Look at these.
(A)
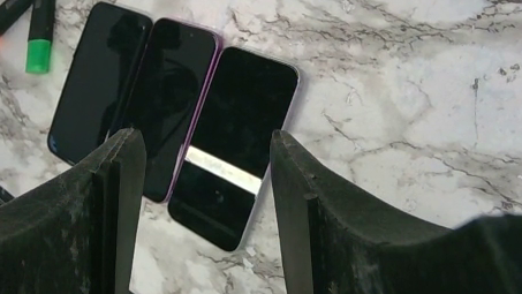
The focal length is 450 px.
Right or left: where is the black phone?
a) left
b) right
a) left
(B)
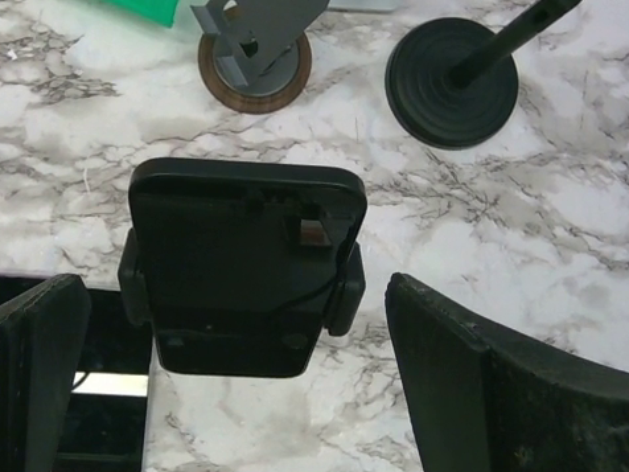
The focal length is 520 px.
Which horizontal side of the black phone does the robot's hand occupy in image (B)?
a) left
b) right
b) right
